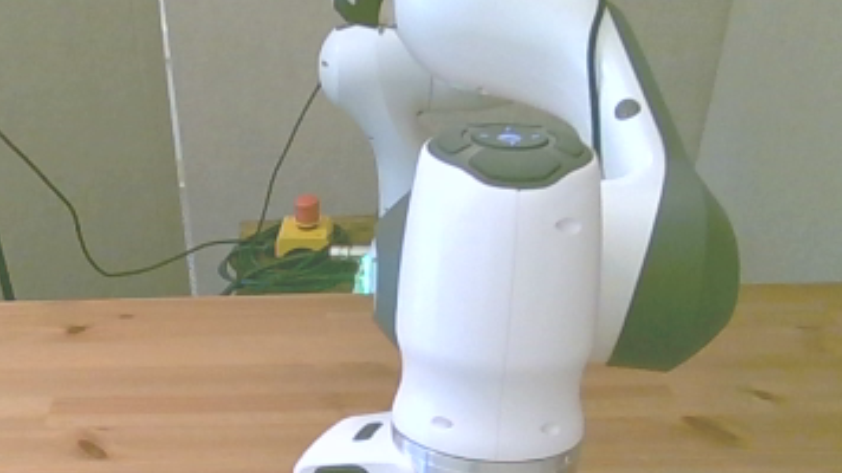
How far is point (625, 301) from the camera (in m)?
0.449
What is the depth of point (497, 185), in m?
0.364
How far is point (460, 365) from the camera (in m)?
0.385
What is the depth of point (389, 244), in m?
0.444
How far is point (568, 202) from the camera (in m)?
0.364
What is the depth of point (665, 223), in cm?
44.9
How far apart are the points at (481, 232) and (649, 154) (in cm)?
18.4
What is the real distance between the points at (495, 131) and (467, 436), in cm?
13.2
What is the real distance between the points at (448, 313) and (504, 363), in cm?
3.1
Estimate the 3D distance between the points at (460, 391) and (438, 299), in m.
0.041
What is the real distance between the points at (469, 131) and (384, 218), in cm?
8.0
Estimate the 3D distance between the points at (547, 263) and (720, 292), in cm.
13.7
